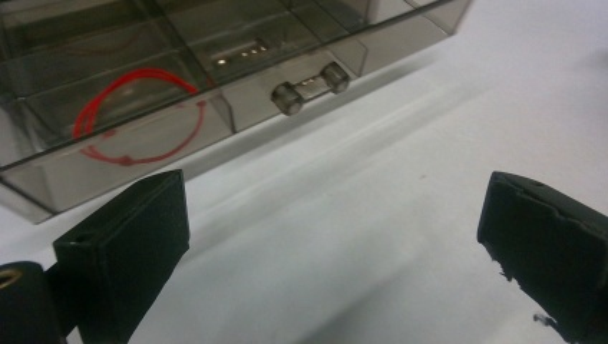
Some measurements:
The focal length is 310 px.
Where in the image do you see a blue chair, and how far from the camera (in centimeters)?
no blue chair visible
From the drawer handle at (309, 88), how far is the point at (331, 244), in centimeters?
roughly 7.1 centimeters
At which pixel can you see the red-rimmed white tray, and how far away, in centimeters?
not in the image
